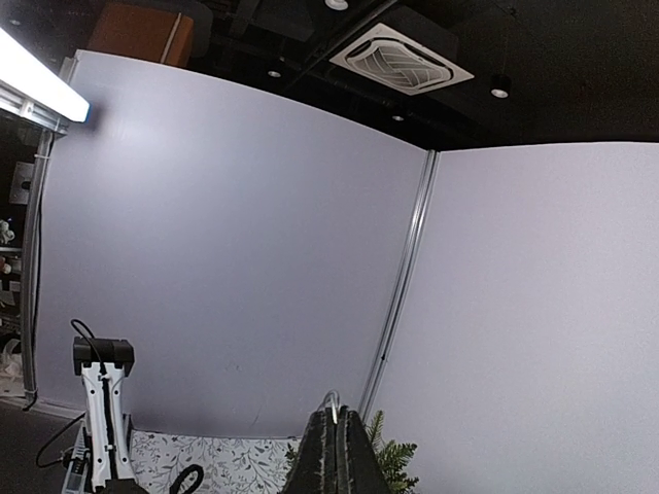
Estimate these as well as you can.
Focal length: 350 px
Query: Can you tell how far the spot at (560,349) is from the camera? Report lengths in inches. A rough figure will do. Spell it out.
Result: Twenty-two inches
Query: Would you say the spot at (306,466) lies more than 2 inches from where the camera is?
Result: Yes
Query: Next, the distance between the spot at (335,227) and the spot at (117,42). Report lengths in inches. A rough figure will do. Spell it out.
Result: One hundred inches
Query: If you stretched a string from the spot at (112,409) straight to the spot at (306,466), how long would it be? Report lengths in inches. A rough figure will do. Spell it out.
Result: Eighteen inches
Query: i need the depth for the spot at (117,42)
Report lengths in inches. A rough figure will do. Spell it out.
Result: Eighty-two inches
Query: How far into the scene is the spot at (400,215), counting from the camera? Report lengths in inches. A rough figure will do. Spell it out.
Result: Forty inches
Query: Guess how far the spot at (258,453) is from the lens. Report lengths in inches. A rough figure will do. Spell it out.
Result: Thirty-three inches
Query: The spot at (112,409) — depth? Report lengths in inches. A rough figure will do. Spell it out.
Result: Fourteen inches
